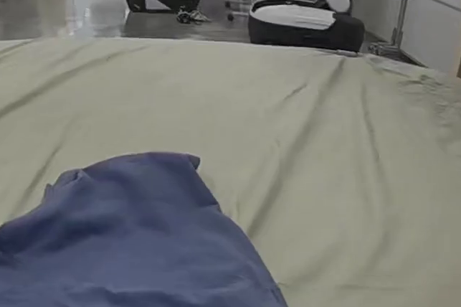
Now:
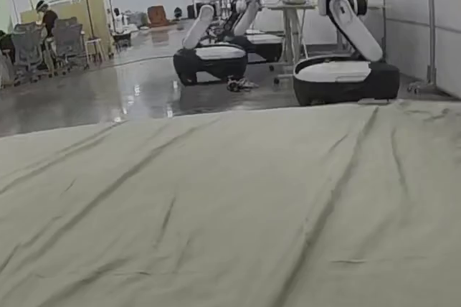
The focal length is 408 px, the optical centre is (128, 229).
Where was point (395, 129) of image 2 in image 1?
[365, 87]
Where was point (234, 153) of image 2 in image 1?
[157, 89]
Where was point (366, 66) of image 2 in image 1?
[329, 15]
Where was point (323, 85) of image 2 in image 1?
[281, 28]
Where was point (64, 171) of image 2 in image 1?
out of view
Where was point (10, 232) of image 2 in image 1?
out of view
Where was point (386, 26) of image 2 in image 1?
out of view
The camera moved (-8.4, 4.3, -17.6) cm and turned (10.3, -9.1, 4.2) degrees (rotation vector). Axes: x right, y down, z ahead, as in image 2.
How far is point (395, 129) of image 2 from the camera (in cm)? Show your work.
Same point in image 1: (365, 87)
Lens distortion: too large to triangulate
Depth: about 80.2 cm
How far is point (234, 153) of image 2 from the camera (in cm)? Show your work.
Same point in image 1: (157, 89)
Lens distortion: too large to triangulate
Depth: about 80.7 cm
